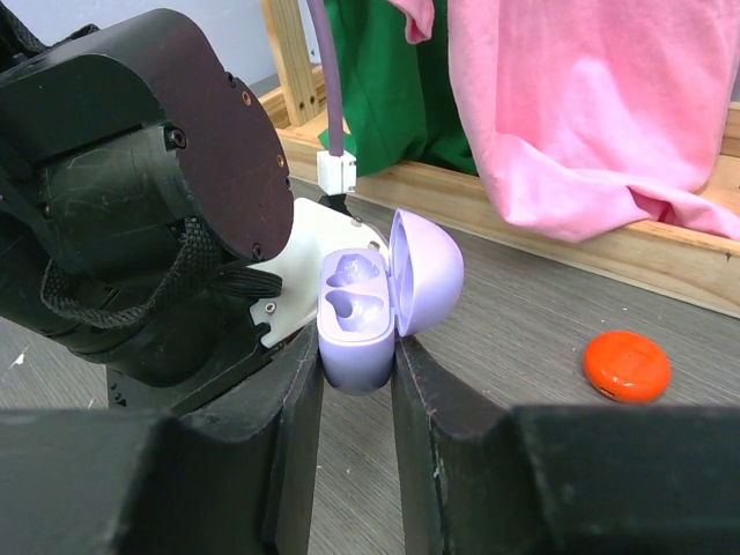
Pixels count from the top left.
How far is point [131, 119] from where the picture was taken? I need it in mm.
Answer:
Around 105 millimeters
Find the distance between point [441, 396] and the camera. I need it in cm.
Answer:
Around 8.8 centimeters
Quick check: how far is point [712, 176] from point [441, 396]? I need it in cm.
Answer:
Around 47.4 centimeters
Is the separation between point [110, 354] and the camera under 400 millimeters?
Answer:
Yes
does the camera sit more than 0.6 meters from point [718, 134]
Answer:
No
